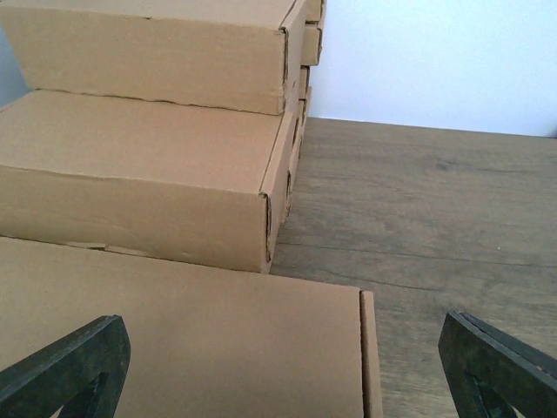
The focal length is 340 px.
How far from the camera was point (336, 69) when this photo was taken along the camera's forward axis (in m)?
0.436

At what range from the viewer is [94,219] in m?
0.182

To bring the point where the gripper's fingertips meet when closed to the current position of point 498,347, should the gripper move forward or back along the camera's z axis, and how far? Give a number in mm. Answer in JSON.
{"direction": "back", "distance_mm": 25}

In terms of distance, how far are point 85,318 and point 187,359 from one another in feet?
0.173

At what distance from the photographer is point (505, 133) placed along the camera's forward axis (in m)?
0.473

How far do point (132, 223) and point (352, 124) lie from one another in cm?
33.2

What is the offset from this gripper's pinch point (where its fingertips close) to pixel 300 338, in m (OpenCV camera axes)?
(0.008, 0.022, 0.057)

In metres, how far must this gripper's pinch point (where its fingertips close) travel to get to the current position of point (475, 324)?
0.049

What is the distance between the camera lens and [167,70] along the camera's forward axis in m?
0.212

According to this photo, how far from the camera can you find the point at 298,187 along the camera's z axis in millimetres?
334

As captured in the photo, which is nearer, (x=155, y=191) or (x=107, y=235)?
(x=155, y=191)

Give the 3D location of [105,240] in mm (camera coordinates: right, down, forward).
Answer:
(-99, 16, 191)

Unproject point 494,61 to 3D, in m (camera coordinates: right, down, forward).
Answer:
(0.261, -0.185, 0.413)

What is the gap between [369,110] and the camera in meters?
0.468

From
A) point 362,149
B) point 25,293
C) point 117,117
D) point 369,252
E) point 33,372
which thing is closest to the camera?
point 33,372

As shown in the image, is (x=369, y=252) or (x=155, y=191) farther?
(x=369, y=252)

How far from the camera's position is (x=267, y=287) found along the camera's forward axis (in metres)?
0.171

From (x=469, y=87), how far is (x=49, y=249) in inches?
19.00

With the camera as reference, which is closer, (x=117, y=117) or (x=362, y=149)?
(x=117, y=117)

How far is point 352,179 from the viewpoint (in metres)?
0.349

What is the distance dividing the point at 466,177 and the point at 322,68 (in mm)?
220

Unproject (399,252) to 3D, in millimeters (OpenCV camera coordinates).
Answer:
(95, 33, 276)

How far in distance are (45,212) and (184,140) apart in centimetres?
8.4

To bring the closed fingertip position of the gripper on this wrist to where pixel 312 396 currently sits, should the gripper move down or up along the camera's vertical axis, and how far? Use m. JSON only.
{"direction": "down", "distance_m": 0.038}

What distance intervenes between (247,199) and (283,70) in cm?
9.0

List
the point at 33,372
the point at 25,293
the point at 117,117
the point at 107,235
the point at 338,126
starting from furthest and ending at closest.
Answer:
the point at 338,126 → the point at 117,117 → the point at 107,235 → the point at 25,293 → the point at 33,372

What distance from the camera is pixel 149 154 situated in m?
0.181
